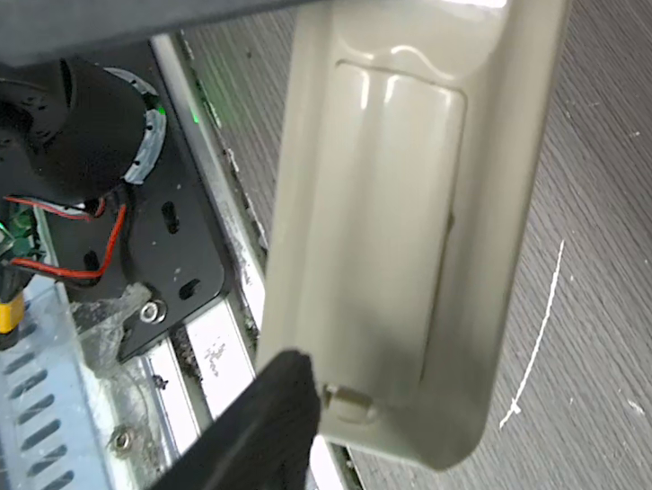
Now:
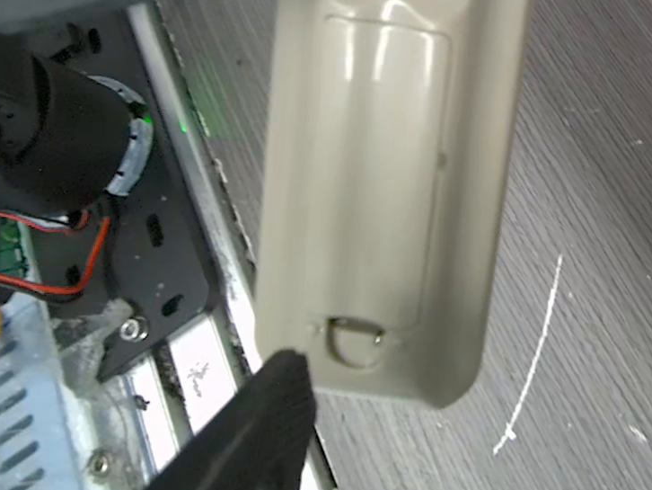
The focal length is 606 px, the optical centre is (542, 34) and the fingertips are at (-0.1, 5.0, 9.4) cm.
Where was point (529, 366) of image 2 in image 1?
[533, 345]
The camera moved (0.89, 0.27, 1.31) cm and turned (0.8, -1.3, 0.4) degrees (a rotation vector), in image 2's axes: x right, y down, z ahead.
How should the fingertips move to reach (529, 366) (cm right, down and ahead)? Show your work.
Match in image 1: (533, 345)
Lens distortion: small
Without the rotation = (533, 345) rotated by (-0.8, 1.3, -0.4) degrees = (549, 356)
Disparity in x = 549 - 529 = 20 px
Pixels from centre = 549 - 542 = 7 px
Depth = (focal length * move right - pixels from centre * move ahead) / disparity = (606 * 0.89 - 7 * 1.31) / 20 = (539.34 - 9.17) / 20 = 530.17 / 20 = 26.5 cm
Right of the camera ~ -0.5 cm
Down from the camera ~ 13.6 cm
From the fingertips = (right, down, depth) - fingertips = (-0.5, 13.6, 26.5) - (-0.1, 5.0, 9.4) = (-0.4, 8.6, 17.1) cm
Would the fingertips close on that exact spot? no
